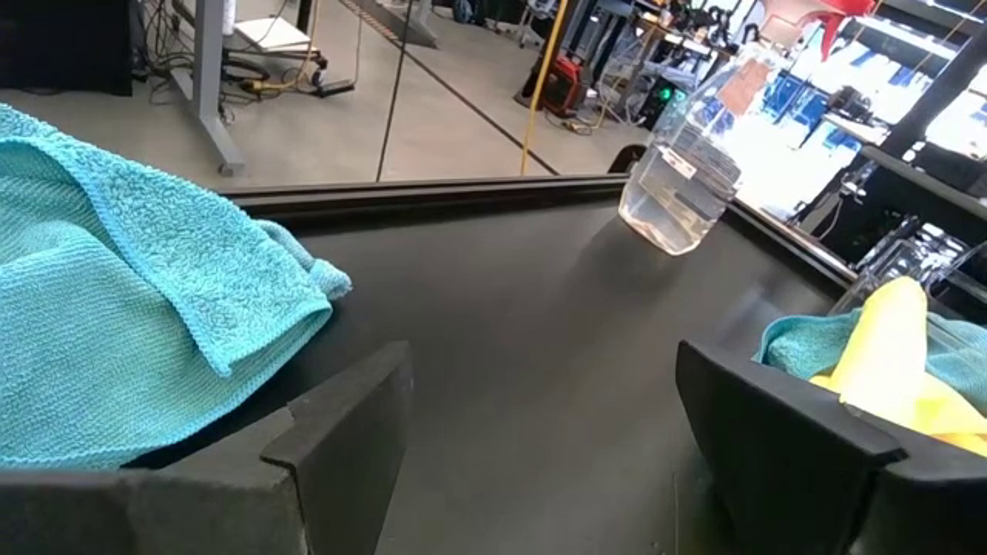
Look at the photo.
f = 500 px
**Question:** Need the left-right offset of the blue towel located at (165,295) wrt the fingertips.
[a] 144 mm to the right
[b] 144 mm to the left
**Answer:** [b] 144 mm to the left

**Question:** What is the distance between the camera and the blue towel located at (165,295)?
[a] 105 mm
[b] 200 mm
[c] 56 mm
[d] 29 mm
**Answer:** [b] 200 mm

